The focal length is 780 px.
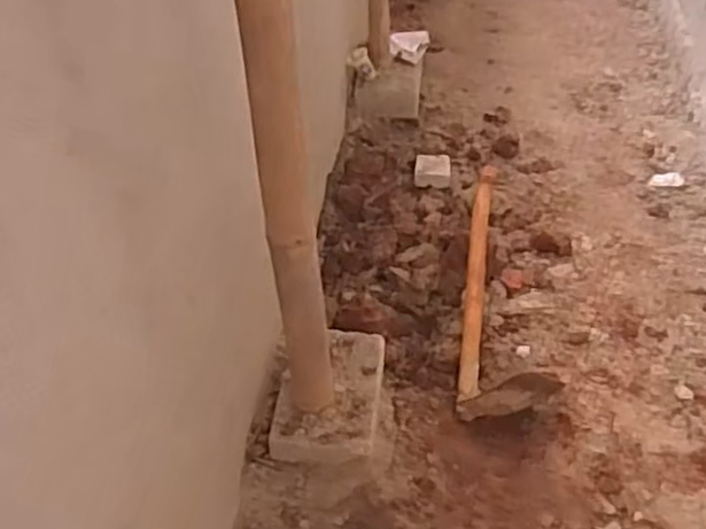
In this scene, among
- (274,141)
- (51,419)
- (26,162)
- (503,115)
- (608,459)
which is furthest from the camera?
(503,115)

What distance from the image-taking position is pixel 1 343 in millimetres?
697

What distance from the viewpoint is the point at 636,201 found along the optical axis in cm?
229.8

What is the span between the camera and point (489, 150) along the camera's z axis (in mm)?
2436

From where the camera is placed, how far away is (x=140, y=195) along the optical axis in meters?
0.961

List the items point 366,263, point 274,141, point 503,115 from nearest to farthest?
point 274,141 → point 366,263 → point 503,115

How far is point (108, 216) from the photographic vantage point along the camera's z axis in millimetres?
885

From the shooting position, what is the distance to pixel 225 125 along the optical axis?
1176mm

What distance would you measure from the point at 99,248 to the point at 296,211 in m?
0.410

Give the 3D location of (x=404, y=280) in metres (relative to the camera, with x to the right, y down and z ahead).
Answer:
(0.134, 0.042, 2.065)

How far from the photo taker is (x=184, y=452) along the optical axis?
3.968ft

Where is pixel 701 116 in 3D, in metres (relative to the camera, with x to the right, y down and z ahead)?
(1.071, -0.456, 2.471)

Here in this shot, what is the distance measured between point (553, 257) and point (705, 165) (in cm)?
61.6

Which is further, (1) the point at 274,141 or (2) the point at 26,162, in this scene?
(1) the point at 274,141

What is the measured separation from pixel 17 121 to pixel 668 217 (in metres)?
1.948

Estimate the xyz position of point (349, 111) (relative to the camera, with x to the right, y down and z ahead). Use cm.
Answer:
(-1.2, -49.0, 251.3)

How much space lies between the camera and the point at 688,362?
6.062ft

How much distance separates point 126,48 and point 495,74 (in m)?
2.165

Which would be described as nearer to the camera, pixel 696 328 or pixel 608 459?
pixel 608 459

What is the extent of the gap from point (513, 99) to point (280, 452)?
1.680 metres

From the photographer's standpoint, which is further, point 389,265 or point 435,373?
point 389,265

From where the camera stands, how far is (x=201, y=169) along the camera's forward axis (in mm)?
1122

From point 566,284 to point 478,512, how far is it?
2.231 ft
